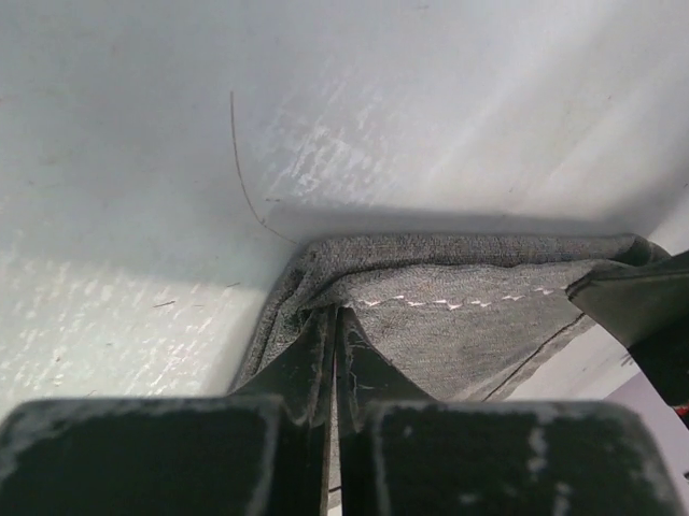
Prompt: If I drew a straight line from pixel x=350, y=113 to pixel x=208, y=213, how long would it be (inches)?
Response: 1.5in

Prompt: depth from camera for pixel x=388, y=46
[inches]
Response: 3.8in

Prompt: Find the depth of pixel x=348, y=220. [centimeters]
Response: 13.0cm

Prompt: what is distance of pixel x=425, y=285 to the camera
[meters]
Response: 0.160m

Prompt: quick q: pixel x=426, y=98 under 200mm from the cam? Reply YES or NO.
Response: YES

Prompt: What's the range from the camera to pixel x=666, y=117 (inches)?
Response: 7.0in

